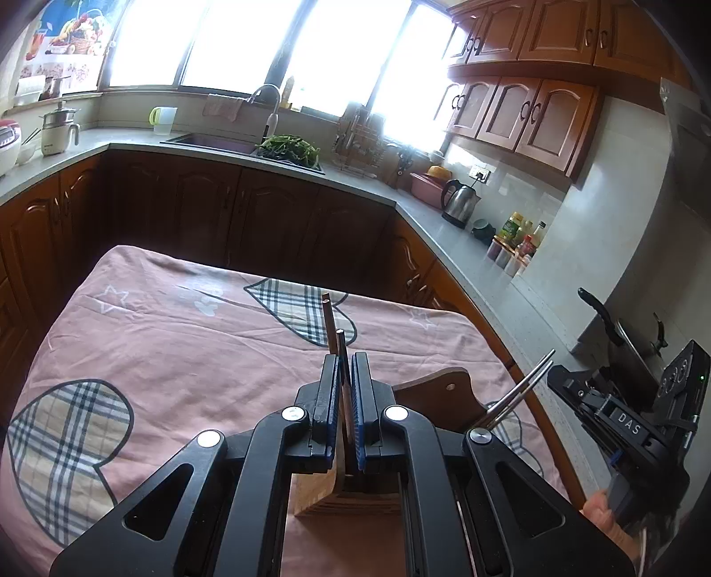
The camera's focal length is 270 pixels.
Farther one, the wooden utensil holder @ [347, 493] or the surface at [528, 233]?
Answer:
surface at [528, 233]
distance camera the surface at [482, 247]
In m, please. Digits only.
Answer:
1.170
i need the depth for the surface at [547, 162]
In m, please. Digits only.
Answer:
0.697
